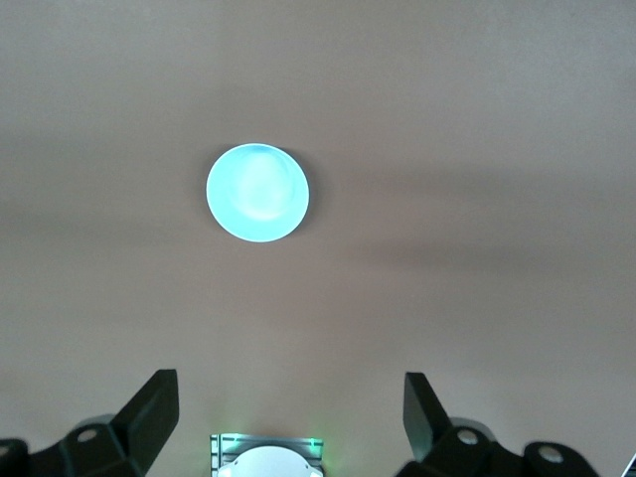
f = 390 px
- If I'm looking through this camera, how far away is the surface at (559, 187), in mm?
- 499 mm
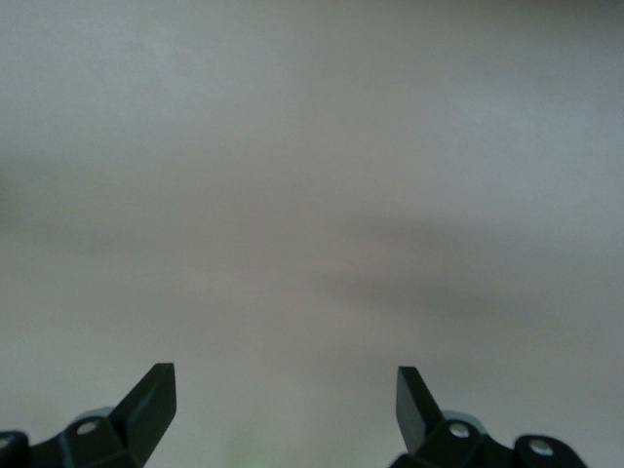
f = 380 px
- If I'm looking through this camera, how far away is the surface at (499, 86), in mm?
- 495 mm
